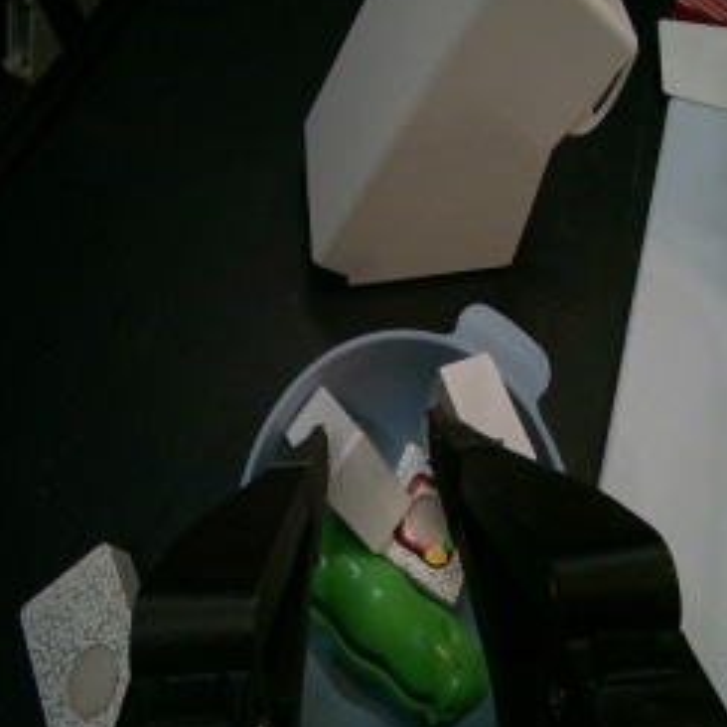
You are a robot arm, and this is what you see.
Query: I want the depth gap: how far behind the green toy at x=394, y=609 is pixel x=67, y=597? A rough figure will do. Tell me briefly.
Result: The range offset of pixel x=67, y=597 beyond the green toy at x=394, y=609 is 3 cm.
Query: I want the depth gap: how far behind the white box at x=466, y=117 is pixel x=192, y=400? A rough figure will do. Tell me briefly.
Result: The range offset of pixel x=192, y=400 beyond the white box at x=466, y=117 is 6 cm.
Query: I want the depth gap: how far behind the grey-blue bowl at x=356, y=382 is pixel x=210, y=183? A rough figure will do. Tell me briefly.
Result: The range offset of pixel x=210, y=183 beyond the grey-blue bowl at x=356, y=382 is 9 cm.
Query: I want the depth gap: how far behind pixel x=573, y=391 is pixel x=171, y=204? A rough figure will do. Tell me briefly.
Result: The range offset of pixel x=171, y=204 beyond pixel x=573, y=391 is 5 cm.
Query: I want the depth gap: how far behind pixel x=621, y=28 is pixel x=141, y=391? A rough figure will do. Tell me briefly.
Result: The range offset of pixel x=141, y=391 beyond pixel x=621, y=28 is 8 cm.
